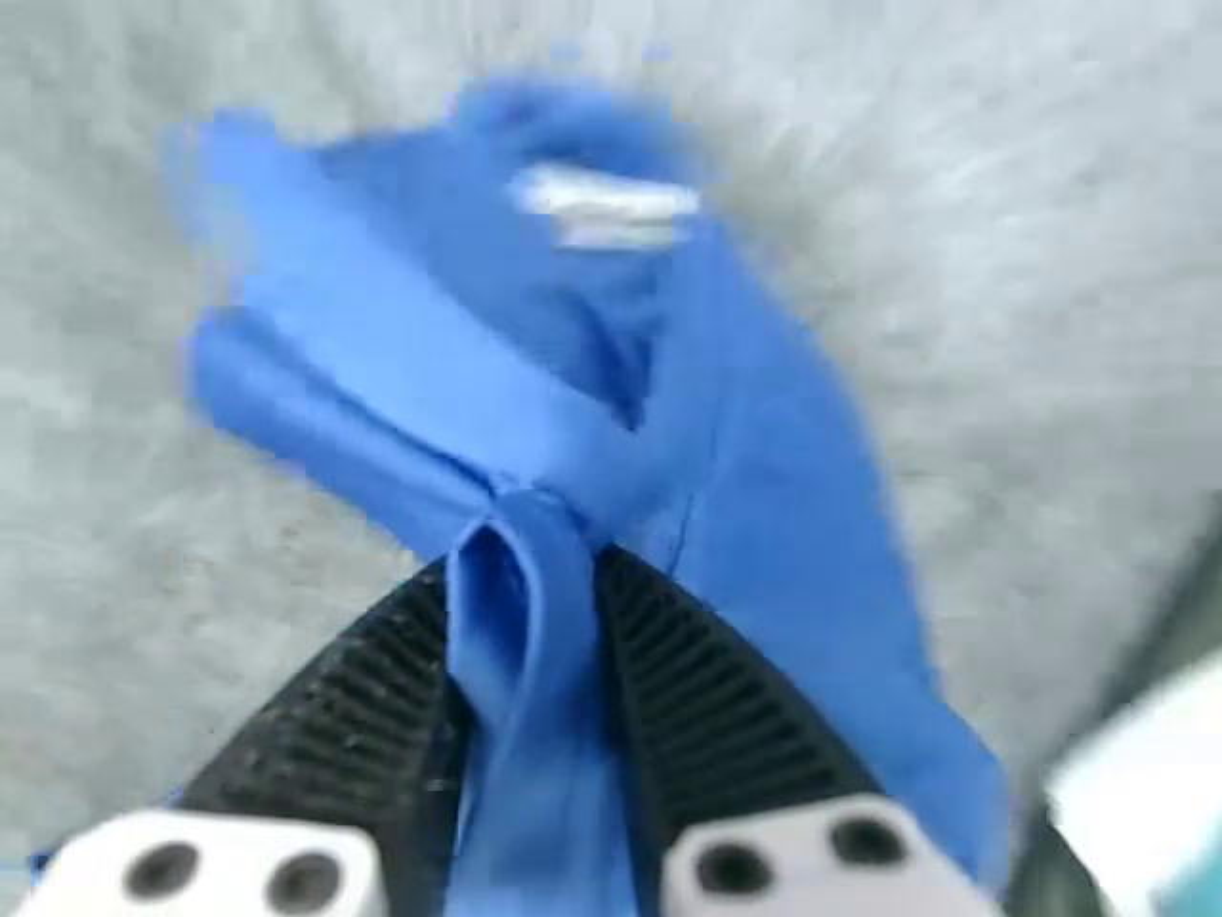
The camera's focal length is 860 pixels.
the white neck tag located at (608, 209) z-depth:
6.3 inches
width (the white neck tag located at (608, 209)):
0.5 inches
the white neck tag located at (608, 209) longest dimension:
1.2 inches
